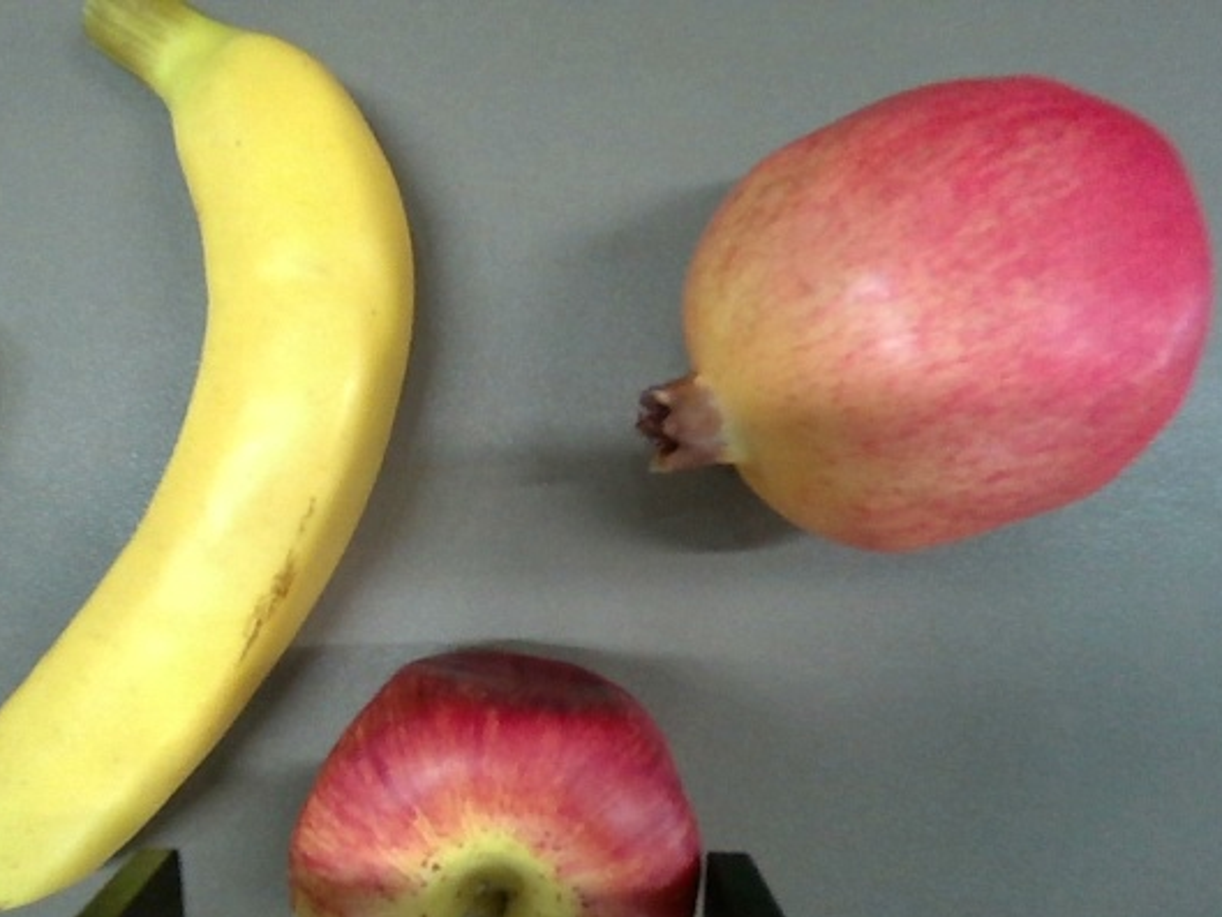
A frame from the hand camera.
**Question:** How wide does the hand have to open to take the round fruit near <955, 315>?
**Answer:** Roughly 7.4 cm.

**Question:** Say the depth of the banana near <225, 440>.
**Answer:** Roughly 15.9 cm.

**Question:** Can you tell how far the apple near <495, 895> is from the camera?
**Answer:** Roughly 13.7 cm.

